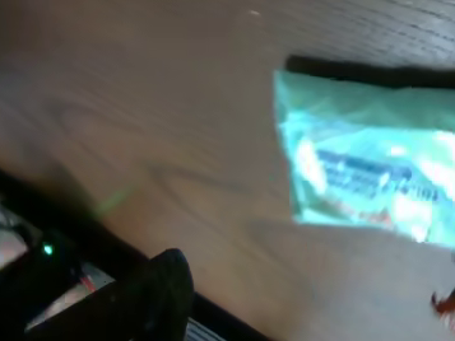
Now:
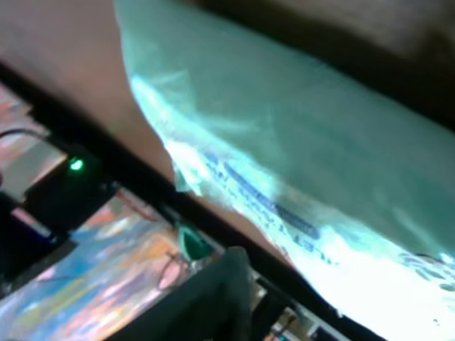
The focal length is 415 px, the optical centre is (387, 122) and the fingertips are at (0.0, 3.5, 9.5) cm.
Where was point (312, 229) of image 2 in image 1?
[407, 170]
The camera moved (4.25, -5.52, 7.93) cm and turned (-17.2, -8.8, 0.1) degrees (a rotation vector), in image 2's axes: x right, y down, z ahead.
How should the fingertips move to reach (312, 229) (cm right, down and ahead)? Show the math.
Match in image 1: (407, 170)
Lens distortion: small
Corrected for the turn = (407, 170) rotated by (17.2, 8.8, -0.1) degrees = (473, 44)
Shift in y = 44 - 229 = -185 px
Pixels from centre = 44 - 122 = -78 px
Depth = (focal length × move down - pixels from centre × move ahead) / shift = (415 × (-5.52) - (-78) × 7.93) / (-185) = (-2290.8 - (-618.54)) / (-185) = -1672.26 / (-185) = 9.0 cm
Right of the camera = (x - centre x) × depth / focal length = (312 - 387) × 9.0 / 415 = -1.6 cm
Down from the camera = (y - centre y) × depth / focal length = (229 - 122) × 9.0 / 415 = 2.3 cm
From the fingertips = (right, down, depth) - fingertips = (-1.6, 2.3, 9.0) - (0.0, 3.5, 9.5) = (-1.6, -1.2, -0.5) cm
Between the fingers? maybe
